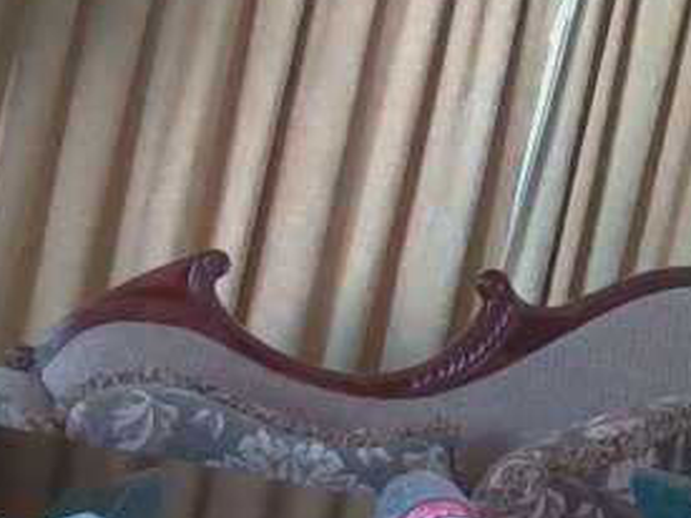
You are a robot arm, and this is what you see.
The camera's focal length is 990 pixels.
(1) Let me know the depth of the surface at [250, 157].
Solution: about 2463 millimeters
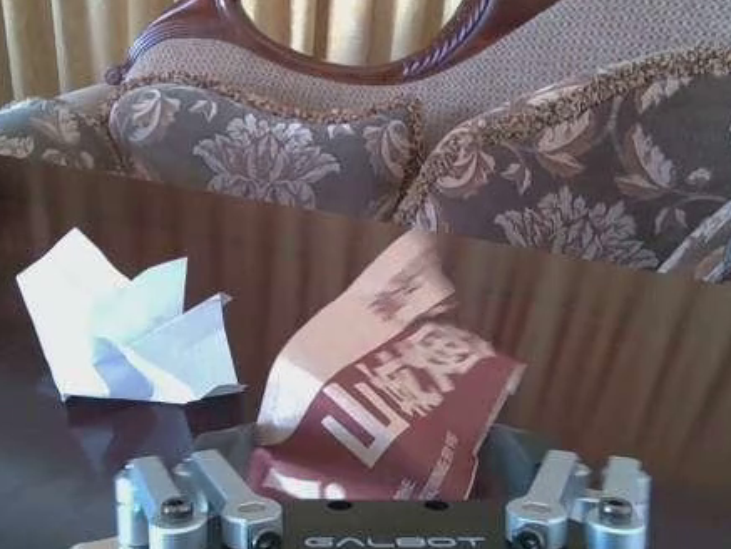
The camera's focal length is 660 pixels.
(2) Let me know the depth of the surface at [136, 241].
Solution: about 390 millimeters
